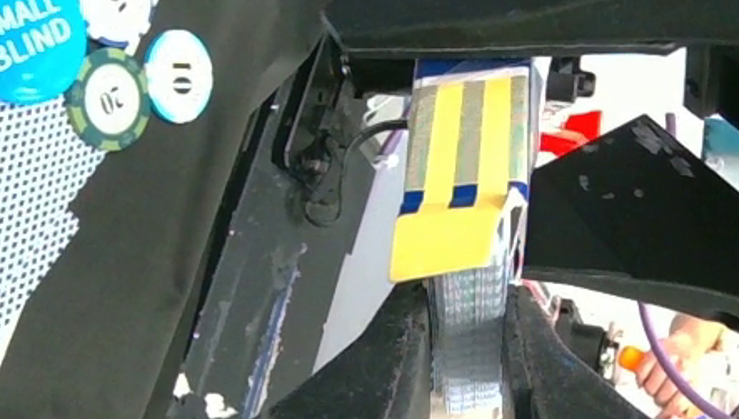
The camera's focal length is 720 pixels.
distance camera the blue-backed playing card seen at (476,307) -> Approximately 11.8 cm.
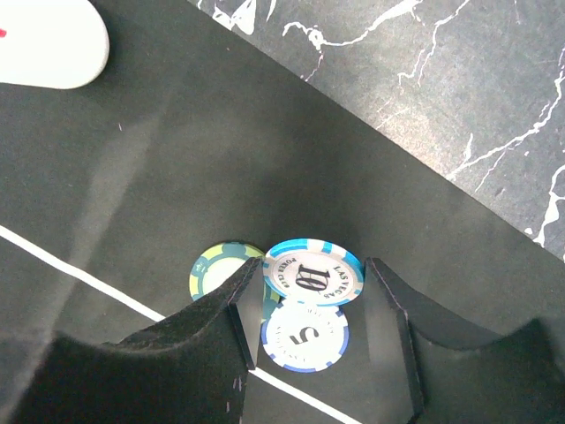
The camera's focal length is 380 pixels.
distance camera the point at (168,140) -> Approximately 16.0 cm.
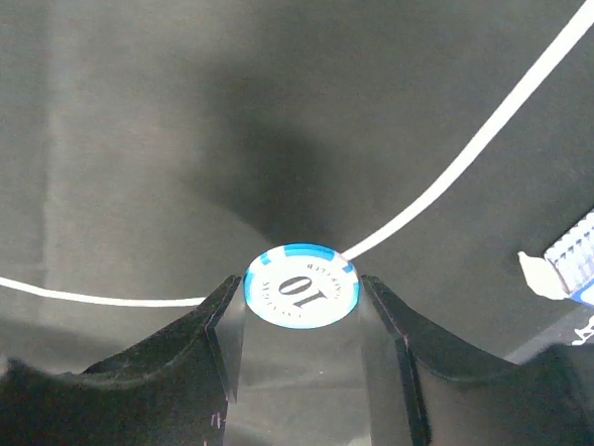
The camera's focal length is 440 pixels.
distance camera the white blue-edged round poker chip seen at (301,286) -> Approximately 14.6 cm.
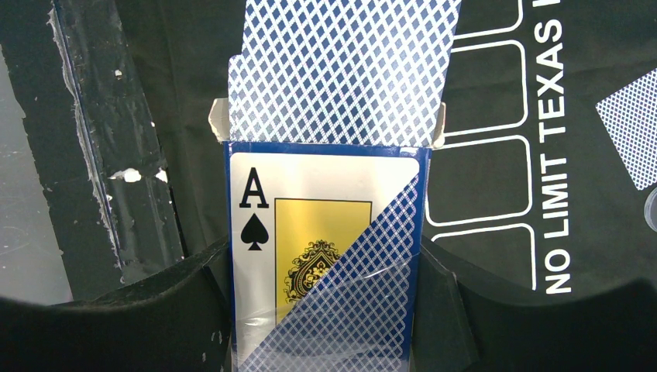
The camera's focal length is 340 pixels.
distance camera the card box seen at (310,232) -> Approximately 11.0 cm.
